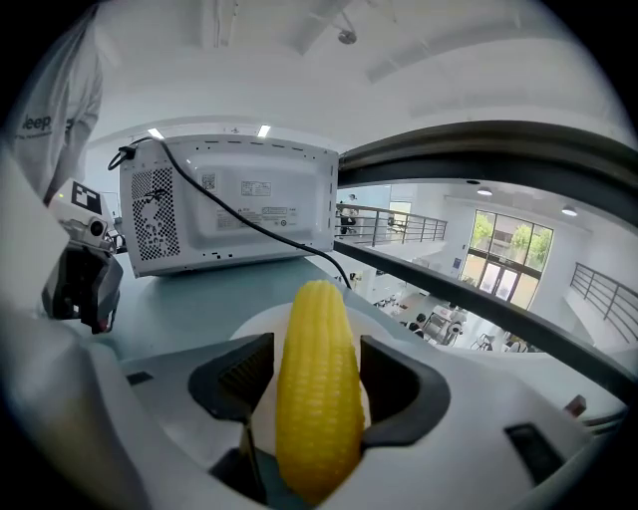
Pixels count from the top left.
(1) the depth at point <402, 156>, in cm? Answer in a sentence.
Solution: The estimated depth of point <402, 156> from the camera is 18.0 cm.
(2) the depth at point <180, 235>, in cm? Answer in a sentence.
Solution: The estimated depth of point <180, 235> from the camera is 18.6 cm.
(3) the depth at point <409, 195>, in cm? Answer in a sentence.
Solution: The estimated depth of point <409, 195> from the camera is 406.4 cm.
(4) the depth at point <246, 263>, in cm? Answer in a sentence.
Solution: The estimated depth of point <246, 263> from the camera is 27.8 cm.
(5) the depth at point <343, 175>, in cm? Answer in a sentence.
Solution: The estimated depth of point <343, 175> from the camera is 30.7 cm.
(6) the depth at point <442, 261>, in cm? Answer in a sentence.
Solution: The estimated depth of point <442, 261> from the camera is 489.8 cm.
